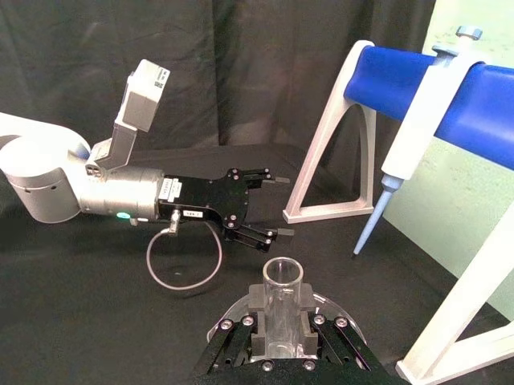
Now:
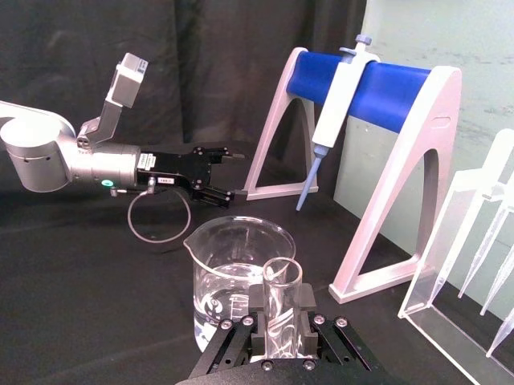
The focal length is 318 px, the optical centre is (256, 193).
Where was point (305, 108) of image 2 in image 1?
[365, 116]
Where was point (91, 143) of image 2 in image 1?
[103, 171]
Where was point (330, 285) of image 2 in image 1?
[398, 363]
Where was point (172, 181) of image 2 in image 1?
[200, 215]
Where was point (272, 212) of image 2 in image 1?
[318, 242]
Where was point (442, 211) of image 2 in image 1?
out of view
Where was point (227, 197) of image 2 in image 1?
[268, 239]
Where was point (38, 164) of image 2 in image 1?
[41, 194]
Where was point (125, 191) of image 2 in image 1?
[147, 220]
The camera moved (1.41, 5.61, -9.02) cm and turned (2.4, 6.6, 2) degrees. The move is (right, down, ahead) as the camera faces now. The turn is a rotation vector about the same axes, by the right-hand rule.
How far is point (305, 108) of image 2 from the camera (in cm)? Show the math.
Same point in image 1: (365, 116)
Lens distortion: small
Without the rotation = (365, 116) rotated by (-2.4, -6.6, -2) degrees = (322, 129)
Parallax in y = 129 − 108 = 21 px
Pixels from centre = 129 − 193 = -64 px
Depth = (focal length × move down − pixels from centre × move ahead) / parallax = (318 × 5.61 − (-64) × (-9.02)) / 21 = (1783.98 − 577.28) / 21 = 1206.7 / 21 = 57.5 cm
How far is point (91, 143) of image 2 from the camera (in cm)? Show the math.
Same point in image 1: (103, 171)
Lens distortion: small
Without the rotation = (103, 171) rotated by (-2.4, -6.6, -2) degrees = (55, 190)
Parallax in y = 190 − 143 = 47 px
Pixels from centre = 190 − 193 = -3 px
Depth = (focal length × move down − pixels from centre × move ahead) / parallax = (318 × 5.61 − (-3) × (-9.02)) / 47 = (1783.98 − 27.06) / 47 = 1756.92 / 47 = 37.4 cm
